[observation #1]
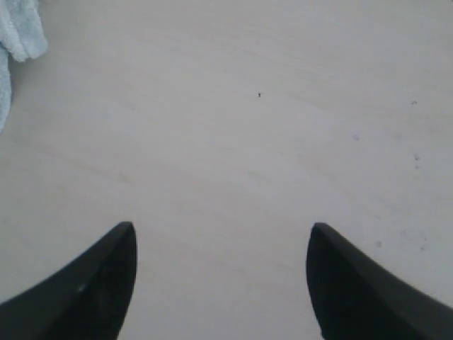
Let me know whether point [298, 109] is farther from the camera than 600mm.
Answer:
No.
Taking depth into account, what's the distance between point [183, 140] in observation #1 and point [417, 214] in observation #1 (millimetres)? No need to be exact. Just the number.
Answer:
172
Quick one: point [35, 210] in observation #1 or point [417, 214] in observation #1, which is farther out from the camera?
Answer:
point [35, 210] in observation #1
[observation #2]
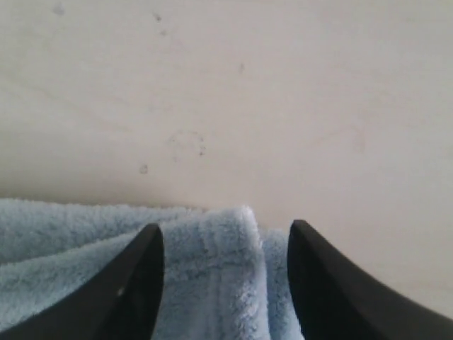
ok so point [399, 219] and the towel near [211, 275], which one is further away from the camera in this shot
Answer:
point [399, 219]
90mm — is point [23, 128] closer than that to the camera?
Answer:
No.
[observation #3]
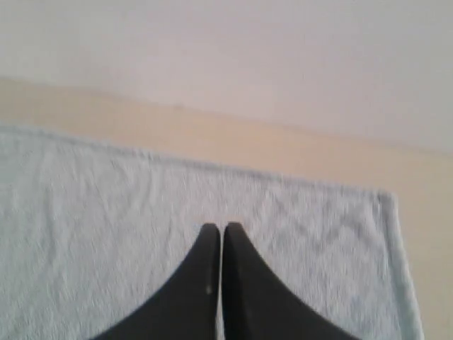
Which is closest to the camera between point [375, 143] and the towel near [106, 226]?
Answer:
towel near [106, 226]
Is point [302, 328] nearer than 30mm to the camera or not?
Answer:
No.
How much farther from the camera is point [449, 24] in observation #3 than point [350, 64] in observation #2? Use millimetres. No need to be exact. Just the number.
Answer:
295
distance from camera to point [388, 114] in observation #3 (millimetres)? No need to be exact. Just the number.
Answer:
566
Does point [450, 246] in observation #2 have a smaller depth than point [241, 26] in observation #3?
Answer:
Yes.
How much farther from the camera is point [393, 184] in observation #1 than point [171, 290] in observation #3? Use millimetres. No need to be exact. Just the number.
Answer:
159
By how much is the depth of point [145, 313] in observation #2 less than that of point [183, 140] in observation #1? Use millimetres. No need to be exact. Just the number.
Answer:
170
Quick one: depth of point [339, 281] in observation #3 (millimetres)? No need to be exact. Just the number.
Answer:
417
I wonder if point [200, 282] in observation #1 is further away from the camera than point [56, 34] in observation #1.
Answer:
No.
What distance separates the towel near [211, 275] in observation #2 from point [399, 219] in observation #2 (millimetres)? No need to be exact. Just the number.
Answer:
91
